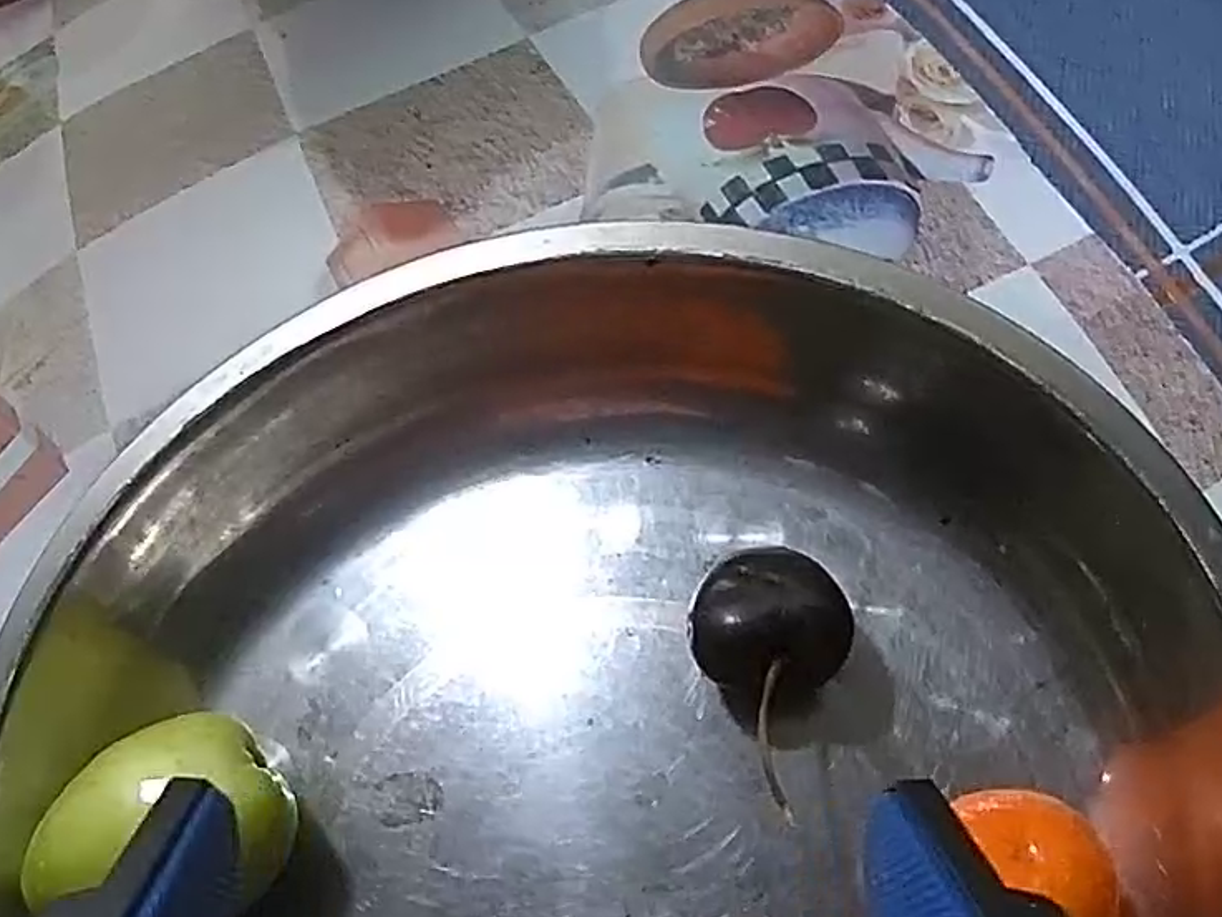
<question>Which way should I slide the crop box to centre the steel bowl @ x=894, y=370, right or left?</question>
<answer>right</answer>
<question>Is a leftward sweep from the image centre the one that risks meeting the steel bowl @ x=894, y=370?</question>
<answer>no</answer>
